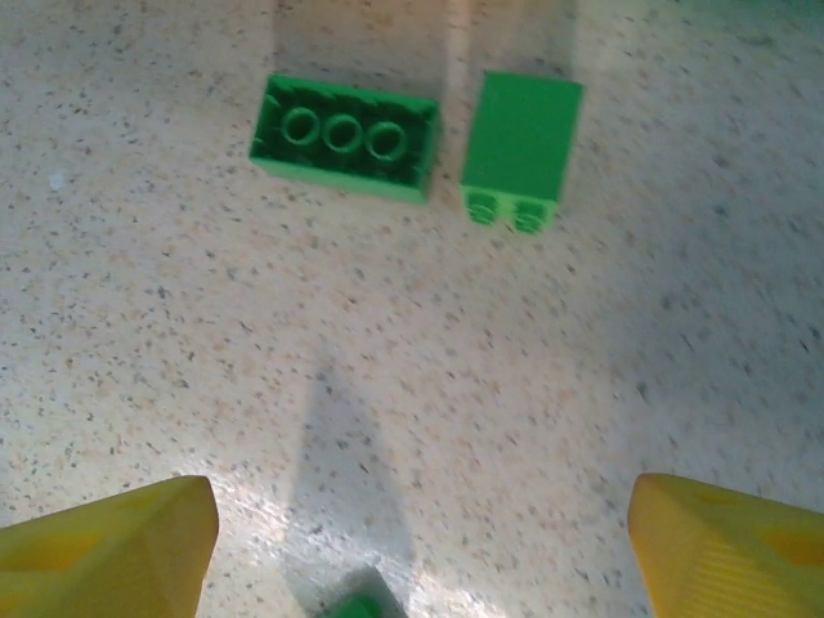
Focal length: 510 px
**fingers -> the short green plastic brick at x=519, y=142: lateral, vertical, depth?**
right 3.1 centimeters, up 5.1 centimeters, forward 9.5 centimeters

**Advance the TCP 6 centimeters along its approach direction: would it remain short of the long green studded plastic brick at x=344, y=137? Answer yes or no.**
yes

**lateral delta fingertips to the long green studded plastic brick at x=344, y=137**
left 2.7 centimeters

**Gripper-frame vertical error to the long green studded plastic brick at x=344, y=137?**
up 5.0 centimeters

